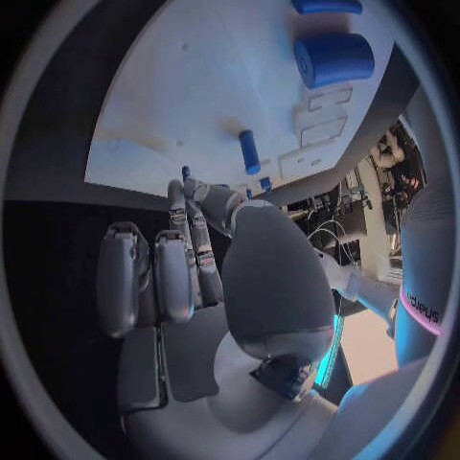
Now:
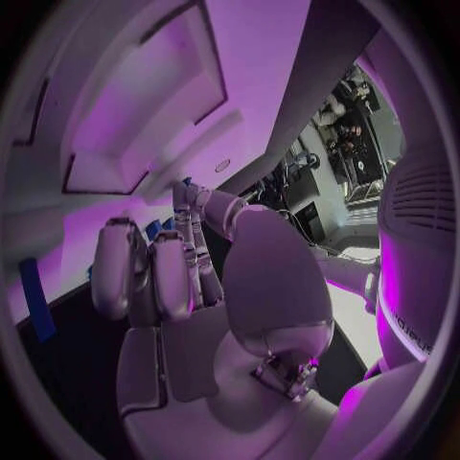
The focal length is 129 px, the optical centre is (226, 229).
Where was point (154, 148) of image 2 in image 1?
[316, 138]
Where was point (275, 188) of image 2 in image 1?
[329, 208]
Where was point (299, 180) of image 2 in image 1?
[350, 213]
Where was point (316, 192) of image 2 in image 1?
[364, 231]
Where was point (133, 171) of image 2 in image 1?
[307, 141]
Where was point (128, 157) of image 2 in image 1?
[311, 136]
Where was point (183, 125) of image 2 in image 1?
[325, 136]
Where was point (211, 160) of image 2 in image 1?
[313, 156]
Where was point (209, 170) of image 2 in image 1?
[308, 161]
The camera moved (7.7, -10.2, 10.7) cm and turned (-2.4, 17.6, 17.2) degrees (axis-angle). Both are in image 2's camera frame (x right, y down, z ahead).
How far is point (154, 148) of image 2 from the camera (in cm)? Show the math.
In image 1: (316, 138)
Lens distortion: too large to triangulate
Estimated depth ≈ 5.2 cm
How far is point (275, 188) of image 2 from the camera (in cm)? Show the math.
In image 1: (329, 208)
Lens distortion: too large to triangulate
Estimated depth ≈ 71.2 cm
